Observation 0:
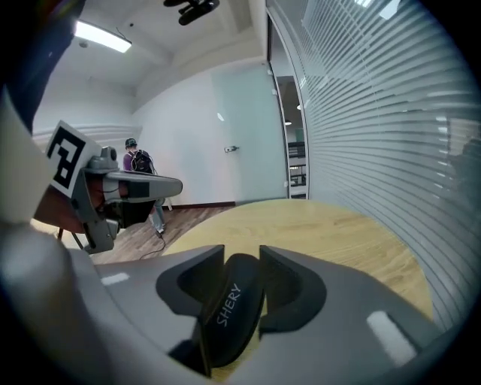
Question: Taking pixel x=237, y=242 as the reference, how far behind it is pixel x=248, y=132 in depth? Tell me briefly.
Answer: Relative to pixel x=237, y=242, pixel x=248, y=132 is further back by 1.18 m.

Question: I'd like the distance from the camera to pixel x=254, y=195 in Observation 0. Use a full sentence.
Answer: The camera is separated from pixel x=254, y=195 in Observation 0 by 1.80 m.

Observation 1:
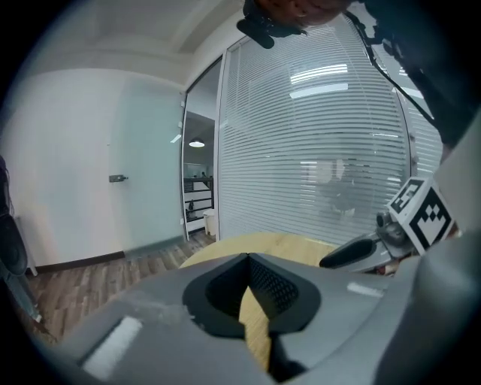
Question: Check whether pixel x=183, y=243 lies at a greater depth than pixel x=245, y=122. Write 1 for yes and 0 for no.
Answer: 1

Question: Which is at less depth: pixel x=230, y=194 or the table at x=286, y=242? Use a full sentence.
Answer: Of pixel x=230, y=194 and the table at x=286, y=242, the lower depth value goes to the table at x=286, y=242.

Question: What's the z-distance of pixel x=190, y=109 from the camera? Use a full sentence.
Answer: From where the picture was taken, pixel x=190, y=109 is about 1.38 m away.

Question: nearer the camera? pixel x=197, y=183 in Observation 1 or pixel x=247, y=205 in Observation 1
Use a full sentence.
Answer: Between pixel x=247, y=205 in Observation 1 and pixel x=197, y=183 in Observation 1, the nearer to the camera turns out to be pixel x=247, y=205 in Observation 1.

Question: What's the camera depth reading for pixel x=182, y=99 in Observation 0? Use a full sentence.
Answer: The distance between the lens and pixel x=182, y=99 in Observation 0 is 1.45 m.

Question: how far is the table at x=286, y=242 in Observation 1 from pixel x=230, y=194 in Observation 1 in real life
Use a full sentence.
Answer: The estimated distance from the table at x=286, y=242 in Observation 1 to pixel x=230, y=194 in Observation 1 is 0.49 m.

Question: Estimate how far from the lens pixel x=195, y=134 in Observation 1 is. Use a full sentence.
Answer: The z-distance from the camera to pixel x=195, y=134 in Observation 1 is 1.57 m.

